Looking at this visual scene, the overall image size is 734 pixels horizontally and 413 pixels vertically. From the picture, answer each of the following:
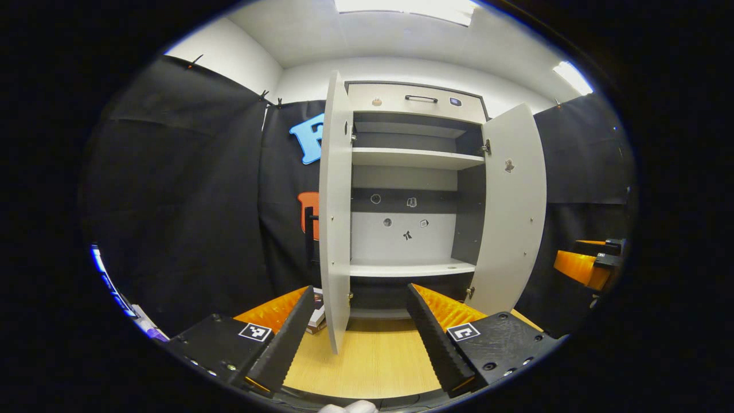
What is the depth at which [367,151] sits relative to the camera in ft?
1.627

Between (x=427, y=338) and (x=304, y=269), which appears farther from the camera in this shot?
(x=304, y=269)

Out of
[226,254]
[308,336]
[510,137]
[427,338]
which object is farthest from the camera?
[226,254]

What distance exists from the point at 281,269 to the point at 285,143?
0.858 metres

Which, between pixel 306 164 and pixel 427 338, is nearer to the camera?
pixel 427 338

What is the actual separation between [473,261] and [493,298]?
20.7 cm

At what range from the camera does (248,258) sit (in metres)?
0.819

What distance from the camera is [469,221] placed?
2.093 feet

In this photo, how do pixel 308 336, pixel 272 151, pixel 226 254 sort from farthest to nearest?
pixel 272 151, pixel 226 254, pixel 308 336

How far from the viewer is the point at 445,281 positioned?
24.97 inches

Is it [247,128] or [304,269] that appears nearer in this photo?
[247,128]

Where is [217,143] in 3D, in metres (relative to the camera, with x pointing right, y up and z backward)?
(-0.685, 0.348, -0.594)

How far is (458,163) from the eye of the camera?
590 mm

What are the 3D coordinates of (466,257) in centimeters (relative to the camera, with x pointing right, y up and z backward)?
(41.2, -22.2, -64.1)

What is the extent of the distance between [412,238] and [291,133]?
0.944m

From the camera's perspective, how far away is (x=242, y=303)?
28.18 inches

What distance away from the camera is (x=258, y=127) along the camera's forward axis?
83.1cm

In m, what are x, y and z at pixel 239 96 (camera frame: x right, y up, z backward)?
(-0.669, 0.690, -0.622)

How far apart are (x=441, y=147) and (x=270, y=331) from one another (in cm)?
85.1

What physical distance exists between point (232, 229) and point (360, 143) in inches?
30.05

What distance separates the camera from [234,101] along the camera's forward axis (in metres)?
0.602

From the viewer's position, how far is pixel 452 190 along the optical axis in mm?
759

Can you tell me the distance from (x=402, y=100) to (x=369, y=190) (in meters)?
0.425
